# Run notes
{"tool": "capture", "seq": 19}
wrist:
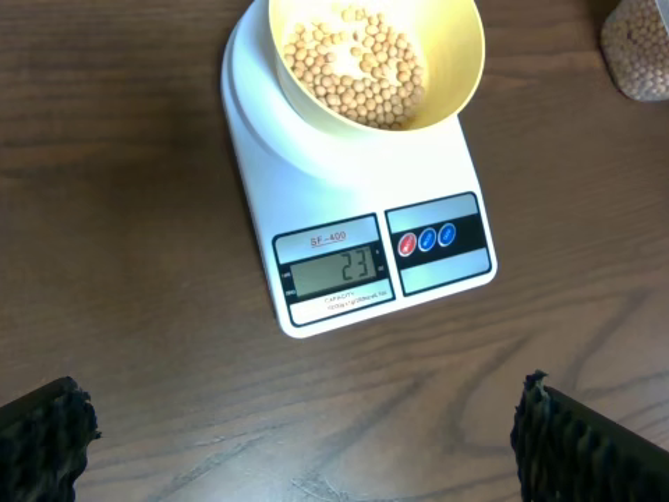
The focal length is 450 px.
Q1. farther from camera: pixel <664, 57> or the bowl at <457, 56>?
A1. Looks like pixel <664, 57>.

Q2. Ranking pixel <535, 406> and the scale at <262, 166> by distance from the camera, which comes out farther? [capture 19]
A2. Looks like the scale at <262, 166>.

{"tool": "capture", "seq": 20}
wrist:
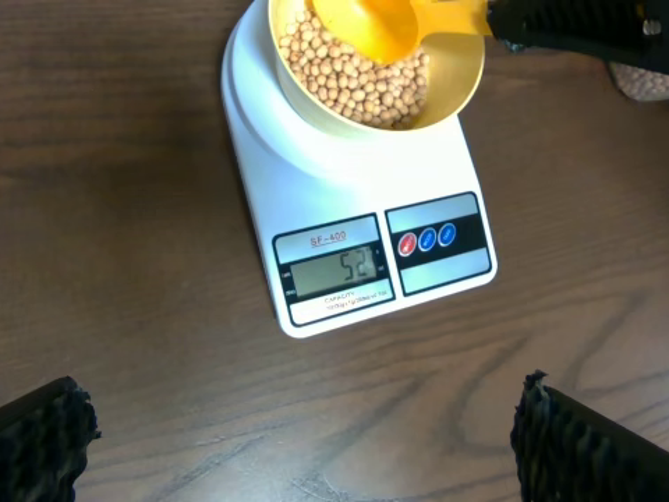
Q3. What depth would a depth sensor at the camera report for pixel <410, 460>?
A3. Its depth is about 28.3 cm.

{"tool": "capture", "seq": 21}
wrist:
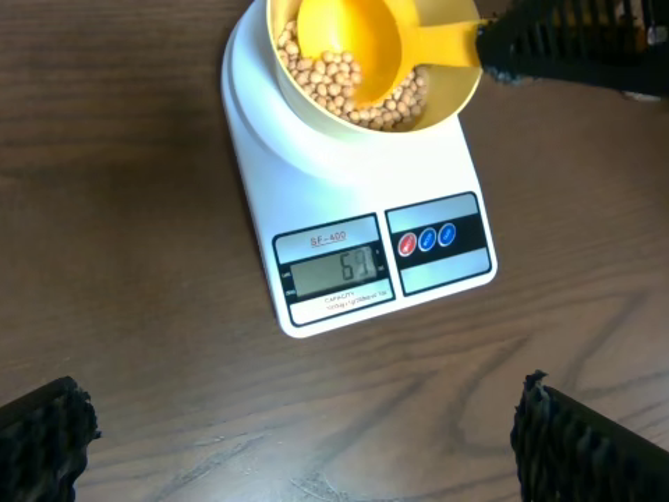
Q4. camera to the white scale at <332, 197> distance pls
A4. Depth: 27.3 cm.

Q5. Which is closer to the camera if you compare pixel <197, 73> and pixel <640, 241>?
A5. Pixel <197, 73> sits closer.

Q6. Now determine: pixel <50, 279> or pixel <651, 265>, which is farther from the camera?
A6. pixel <651, 265>

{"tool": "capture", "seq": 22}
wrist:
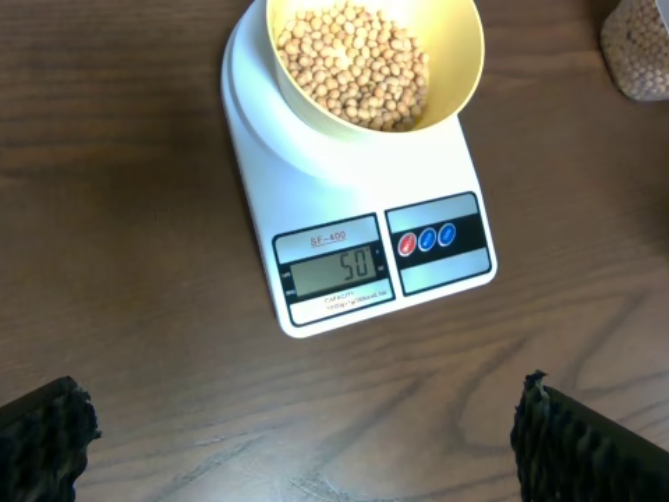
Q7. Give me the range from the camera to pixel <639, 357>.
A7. Somewhere near 34.6 cm.

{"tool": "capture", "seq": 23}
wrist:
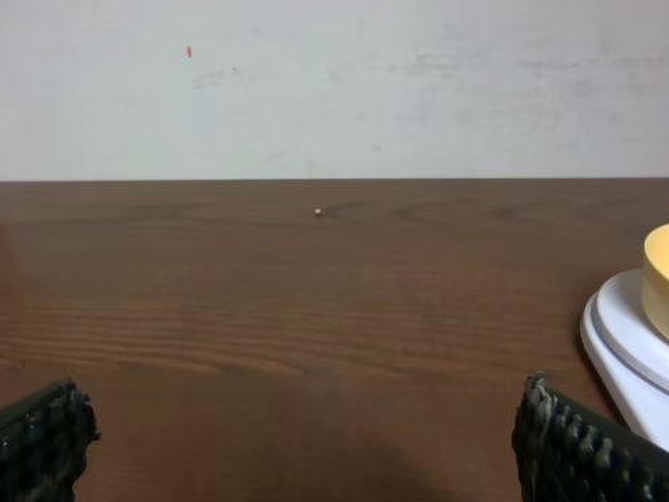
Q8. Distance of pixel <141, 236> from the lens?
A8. I'd say 48.5 cm.

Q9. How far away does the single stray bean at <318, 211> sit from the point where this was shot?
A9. Close to 53.4 cm.

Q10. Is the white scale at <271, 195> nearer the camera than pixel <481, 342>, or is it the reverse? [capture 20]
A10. The white scale at <271, 195> is closest.

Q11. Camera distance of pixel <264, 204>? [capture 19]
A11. I'd estimate 26.2 cm.

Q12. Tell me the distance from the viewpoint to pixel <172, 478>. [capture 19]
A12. It's 24.3 cm away.

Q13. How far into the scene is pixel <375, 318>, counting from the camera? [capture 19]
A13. Pixel <375, 318> sits about 29.3 cm away.

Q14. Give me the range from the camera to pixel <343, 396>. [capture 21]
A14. It's roughly 27.8 cm from the lens.

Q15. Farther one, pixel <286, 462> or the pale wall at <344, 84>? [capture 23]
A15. Probably the pale wall at <344, 84>.

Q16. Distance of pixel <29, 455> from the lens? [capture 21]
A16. Roughly 7.6 cm.

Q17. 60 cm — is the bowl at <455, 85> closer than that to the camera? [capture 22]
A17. Yes.

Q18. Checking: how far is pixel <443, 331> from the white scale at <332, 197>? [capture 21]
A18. Just about 11.7 cm.

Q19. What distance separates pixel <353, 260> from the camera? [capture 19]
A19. Estimated at 27.6 cm.

